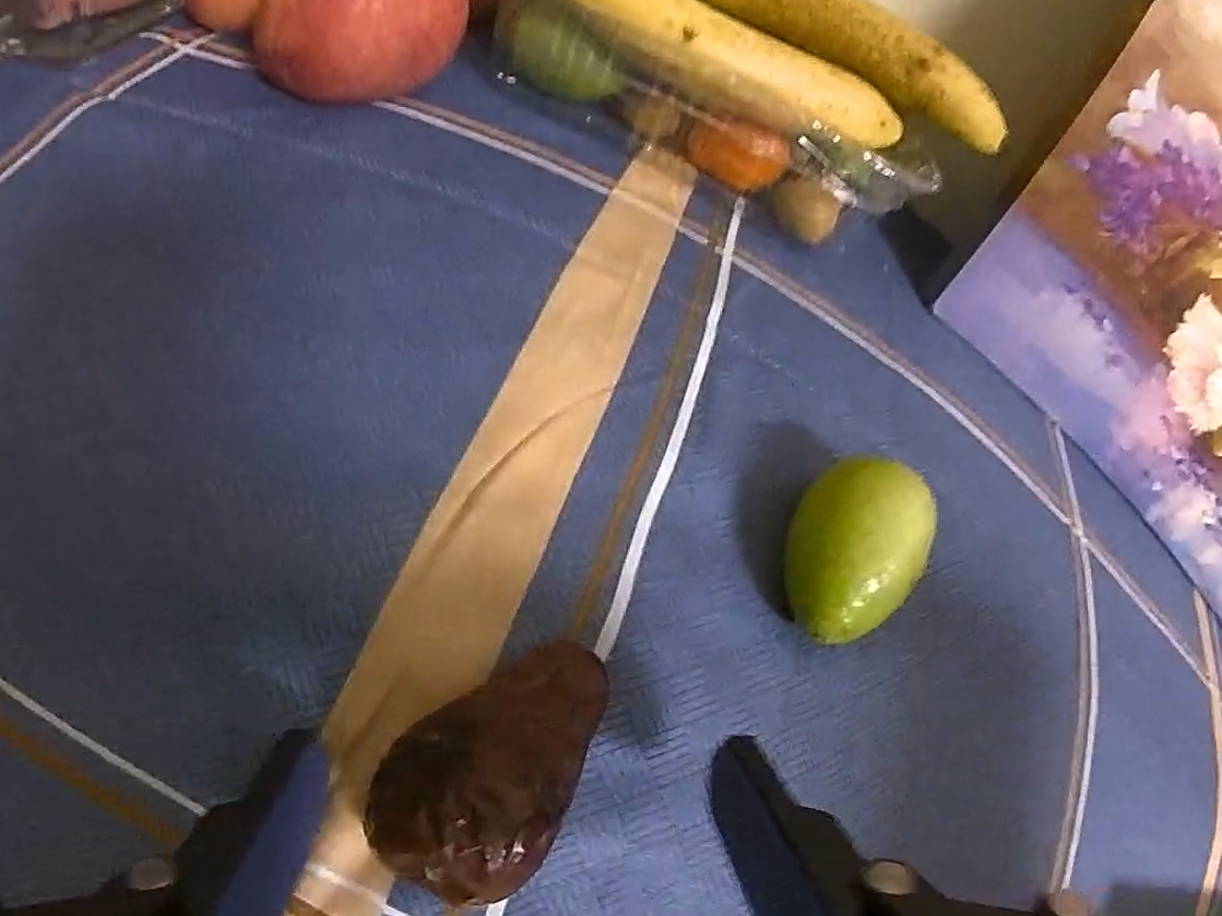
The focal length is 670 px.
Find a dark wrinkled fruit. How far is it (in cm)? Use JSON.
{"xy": [475, 790], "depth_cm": 9.7}
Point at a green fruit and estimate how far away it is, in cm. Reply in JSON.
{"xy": [863, 524], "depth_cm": 13.8}
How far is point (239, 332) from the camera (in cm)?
14.5
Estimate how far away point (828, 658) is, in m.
0.15
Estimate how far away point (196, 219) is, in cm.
15.5
